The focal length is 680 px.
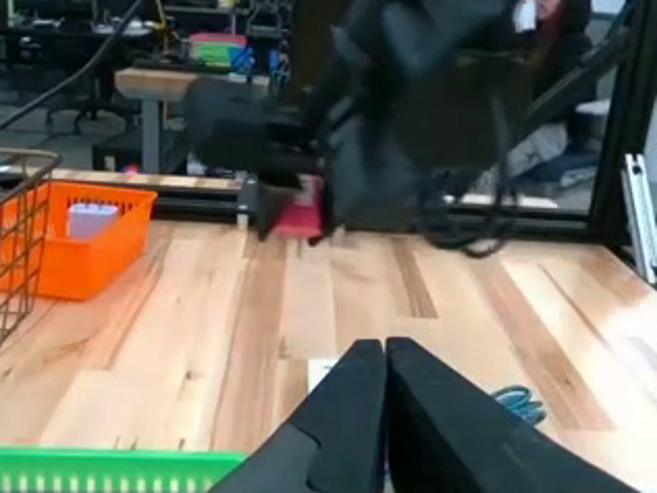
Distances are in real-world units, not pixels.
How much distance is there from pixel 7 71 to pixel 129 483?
13.945ft

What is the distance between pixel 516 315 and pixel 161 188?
452mm

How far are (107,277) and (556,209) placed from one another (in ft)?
1.80

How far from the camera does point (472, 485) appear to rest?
0.206 feet

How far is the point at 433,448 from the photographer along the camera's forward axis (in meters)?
0.07

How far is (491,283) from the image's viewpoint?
0.65 m

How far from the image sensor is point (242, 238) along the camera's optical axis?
28.37 inches

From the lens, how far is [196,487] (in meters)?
0.29

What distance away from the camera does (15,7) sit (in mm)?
3889

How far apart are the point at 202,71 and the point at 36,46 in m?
2.27

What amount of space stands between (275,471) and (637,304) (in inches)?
24.96

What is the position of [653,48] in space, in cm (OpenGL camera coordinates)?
(34.6, 21.0, -71.3)

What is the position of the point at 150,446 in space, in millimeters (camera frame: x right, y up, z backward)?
(-101, -114, -382)

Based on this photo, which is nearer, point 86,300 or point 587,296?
point 86,300

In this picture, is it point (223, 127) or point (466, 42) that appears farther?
point (223, 127)

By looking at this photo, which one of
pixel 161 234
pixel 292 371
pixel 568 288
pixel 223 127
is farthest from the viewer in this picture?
pixel 161 234

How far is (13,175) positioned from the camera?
2.679ft

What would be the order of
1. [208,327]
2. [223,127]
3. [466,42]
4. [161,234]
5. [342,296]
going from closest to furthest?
[466,42]
[223,127]
[208,327]
[342,296]
[161,234]

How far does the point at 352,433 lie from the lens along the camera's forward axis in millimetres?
72

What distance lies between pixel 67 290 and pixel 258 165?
24.5cm

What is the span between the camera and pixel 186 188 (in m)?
0.82

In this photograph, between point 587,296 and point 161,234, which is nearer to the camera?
point 587,296

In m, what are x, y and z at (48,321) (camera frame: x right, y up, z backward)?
(-0.214, -0.057, -0.515)
